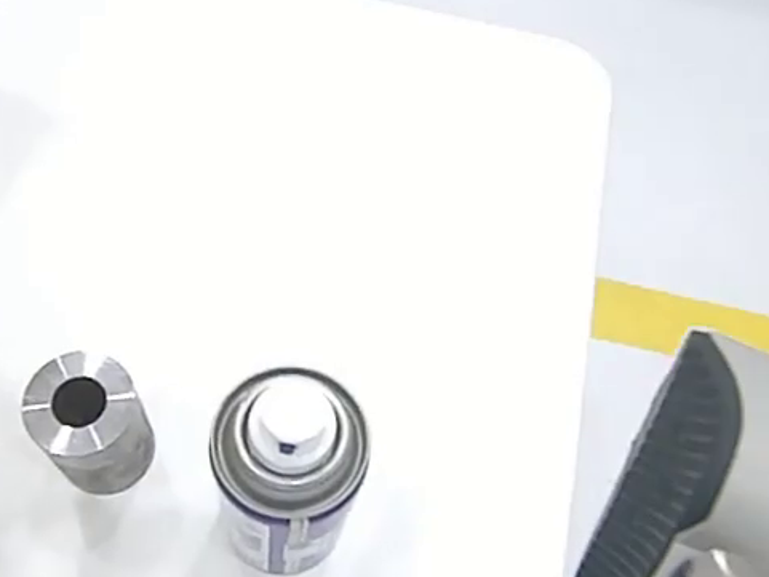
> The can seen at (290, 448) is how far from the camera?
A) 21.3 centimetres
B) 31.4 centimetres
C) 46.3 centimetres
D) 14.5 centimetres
A
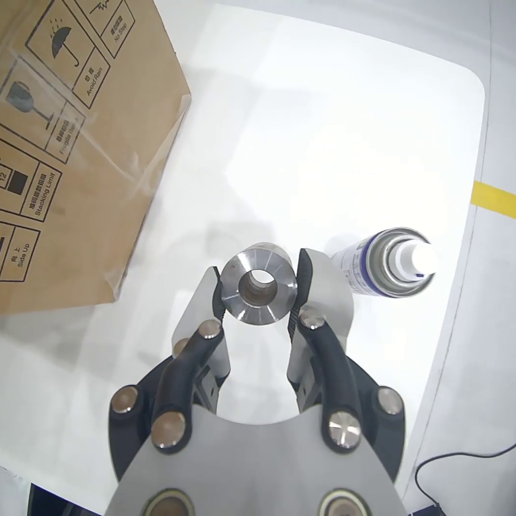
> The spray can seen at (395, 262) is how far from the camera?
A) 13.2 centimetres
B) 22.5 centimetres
A
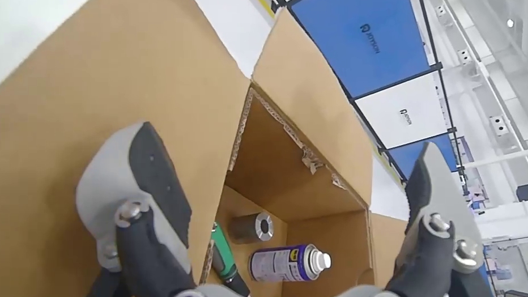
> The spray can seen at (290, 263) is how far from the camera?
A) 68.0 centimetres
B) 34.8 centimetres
B
